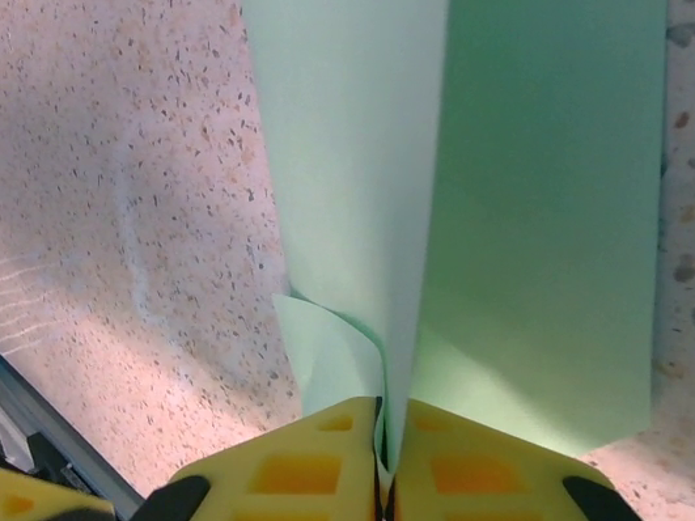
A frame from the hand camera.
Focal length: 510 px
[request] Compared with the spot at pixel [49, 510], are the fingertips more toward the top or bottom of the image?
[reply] The fingertips are nearer the top of the image than the spot at pixel [49, 510].
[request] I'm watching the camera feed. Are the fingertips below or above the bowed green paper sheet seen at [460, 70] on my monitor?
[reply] In the shot, the fingertips are below the bowed green paper sheet seen at [460, 70].
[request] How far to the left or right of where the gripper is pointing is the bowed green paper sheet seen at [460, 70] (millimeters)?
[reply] My estimate is 13 mm right.
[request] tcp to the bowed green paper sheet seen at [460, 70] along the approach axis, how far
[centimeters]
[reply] About 2.7 cm along the axis.
